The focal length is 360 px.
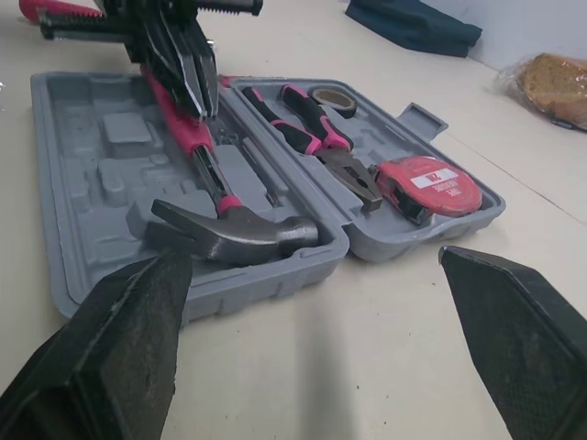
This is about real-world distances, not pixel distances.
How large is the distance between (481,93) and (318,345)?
21.44 inches

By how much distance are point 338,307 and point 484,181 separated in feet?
0.70

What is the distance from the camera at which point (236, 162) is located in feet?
0.68

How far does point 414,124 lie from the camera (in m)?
0.30

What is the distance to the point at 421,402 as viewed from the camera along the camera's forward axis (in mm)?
138

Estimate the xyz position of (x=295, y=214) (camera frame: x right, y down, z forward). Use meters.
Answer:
(0.000, -0.003, 0.188)

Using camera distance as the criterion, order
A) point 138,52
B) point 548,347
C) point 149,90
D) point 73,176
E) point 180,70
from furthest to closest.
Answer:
point 149,90 > point 138,52 > point 180,70 > point 73,176 > point 548,347

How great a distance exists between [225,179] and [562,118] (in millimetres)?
559

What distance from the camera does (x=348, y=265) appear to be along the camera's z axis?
7.57 inches

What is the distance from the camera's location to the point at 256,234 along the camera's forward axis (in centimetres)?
15.7

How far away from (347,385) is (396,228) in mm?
107

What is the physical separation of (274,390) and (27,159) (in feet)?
0.59

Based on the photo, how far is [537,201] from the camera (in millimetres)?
300

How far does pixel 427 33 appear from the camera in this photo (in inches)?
26.01

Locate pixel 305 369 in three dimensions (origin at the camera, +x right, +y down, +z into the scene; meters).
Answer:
(0.004, 0.058, 0.139)

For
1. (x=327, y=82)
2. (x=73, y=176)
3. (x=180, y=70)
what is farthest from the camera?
(x=327, y=82)

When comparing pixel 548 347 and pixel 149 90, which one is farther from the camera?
pixel 149 90

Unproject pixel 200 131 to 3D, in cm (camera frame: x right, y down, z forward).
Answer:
(-5.5, -5.2, 20.9)

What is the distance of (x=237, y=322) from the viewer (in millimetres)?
149

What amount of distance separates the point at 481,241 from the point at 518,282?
18.5cm

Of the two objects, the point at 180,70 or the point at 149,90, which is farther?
the point at 149,90

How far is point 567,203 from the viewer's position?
308 mm

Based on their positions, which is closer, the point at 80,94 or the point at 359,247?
the point at 359,247
